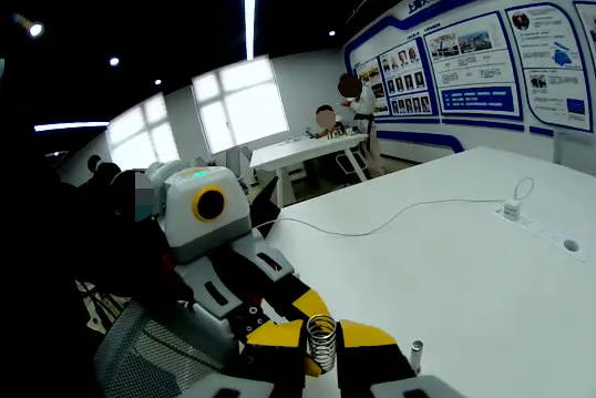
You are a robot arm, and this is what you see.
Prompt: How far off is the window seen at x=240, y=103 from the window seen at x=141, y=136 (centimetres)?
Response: Approx. 232.3cm.

